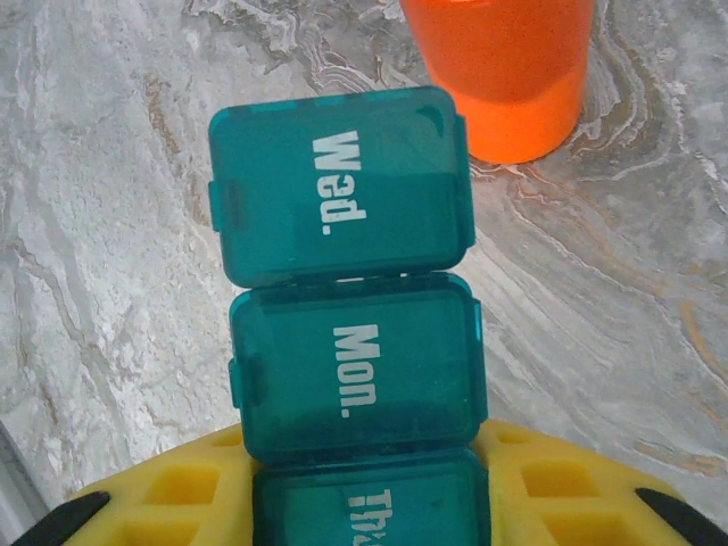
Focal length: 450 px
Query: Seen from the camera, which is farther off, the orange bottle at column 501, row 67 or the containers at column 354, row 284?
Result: the orange bottle
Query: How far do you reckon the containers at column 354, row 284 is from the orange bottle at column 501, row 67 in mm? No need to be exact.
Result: about 89 mm
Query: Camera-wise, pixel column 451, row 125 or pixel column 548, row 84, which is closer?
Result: pixel column 451, row 125
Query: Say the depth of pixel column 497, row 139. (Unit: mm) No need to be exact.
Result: about 161 mm
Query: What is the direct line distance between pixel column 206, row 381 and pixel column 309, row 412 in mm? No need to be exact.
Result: about 159 mm
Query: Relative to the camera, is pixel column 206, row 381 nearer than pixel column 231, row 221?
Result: no
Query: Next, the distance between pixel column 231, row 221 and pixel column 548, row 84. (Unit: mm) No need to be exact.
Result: about 112 mm
